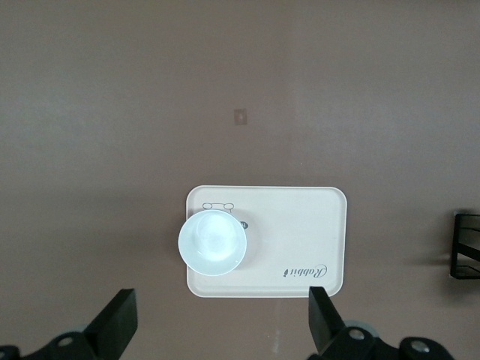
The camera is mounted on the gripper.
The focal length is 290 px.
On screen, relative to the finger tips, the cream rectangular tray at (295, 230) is higher.
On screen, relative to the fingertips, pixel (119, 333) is lower.
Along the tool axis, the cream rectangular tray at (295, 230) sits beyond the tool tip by 16 in.
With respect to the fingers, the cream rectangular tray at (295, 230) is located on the right.
